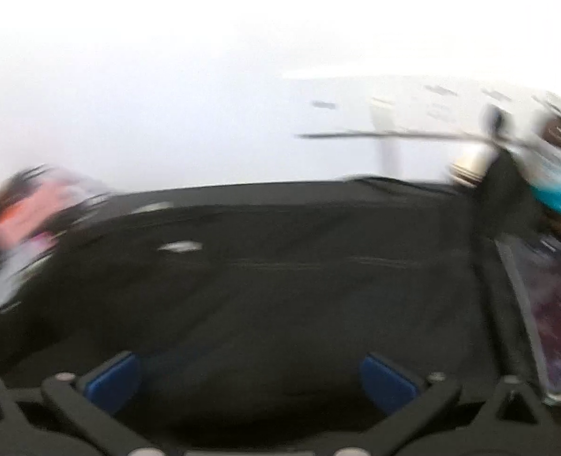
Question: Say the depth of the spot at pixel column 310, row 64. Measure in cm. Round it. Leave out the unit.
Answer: 47

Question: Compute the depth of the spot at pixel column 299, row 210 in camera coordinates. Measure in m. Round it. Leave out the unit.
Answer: 0.46

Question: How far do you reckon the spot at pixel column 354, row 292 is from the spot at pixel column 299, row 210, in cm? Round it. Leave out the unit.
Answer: 16

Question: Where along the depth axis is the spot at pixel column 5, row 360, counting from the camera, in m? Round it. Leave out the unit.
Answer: 0.30

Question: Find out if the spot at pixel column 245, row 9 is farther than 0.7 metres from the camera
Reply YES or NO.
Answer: NO

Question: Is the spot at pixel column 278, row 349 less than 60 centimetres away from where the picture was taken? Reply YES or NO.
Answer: YES

